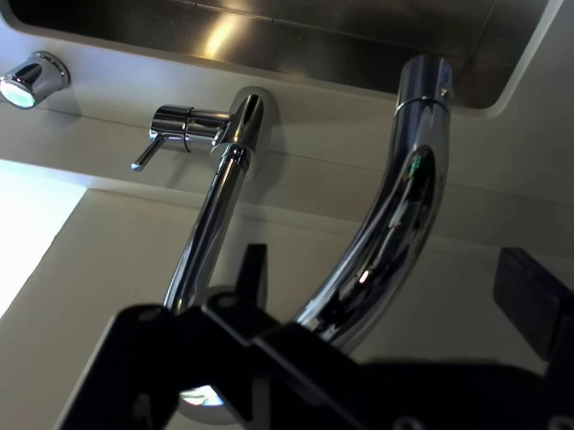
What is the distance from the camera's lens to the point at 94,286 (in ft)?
1.420

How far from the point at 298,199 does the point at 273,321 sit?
411 millimetres

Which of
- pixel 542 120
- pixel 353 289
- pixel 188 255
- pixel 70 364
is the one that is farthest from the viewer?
pixel 542 120

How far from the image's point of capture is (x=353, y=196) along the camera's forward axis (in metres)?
0.534

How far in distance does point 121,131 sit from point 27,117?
0.112 m

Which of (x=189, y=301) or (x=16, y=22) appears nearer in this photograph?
(x=189, y=301)

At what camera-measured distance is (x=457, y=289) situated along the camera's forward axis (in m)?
0.485

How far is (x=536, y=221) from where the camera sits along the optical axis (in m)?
0.545

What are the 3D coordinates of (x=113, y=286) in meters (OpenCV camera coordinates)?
(-0.169, 0.071, 0.435)

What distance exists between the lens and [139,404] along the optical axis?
81mm

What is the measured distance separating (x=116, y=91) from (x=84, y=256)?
0.205 m

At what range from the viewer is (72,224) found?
0.478 meters

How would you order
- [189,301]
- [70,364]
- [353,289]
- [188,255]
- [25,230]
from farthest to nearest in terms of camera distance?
[25,230], [70,364], [188,255], [189,301], [353,289]

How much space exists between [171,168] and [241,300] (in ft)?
1.387

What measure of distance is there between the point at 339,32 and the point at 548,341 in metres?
0.580

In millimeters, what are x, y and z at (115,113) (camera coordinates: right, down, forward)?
(-213, -126, 552)

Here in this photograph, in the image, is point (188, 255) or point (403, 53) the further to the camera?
point (403, 53)

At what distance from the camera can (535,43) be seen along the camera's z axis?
440 mm

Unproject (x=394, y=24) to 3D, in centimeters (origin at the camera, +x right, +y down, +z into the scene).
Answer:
(15.0, -26.6, 60.7)

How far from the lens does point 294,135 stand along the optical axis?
546 mm

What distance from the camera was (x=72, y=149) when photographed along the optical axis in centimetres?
51.7

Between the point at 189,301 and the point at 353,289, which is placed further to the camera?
the point at 189,301

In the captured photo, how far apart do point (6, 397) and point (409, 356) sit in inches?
13.96
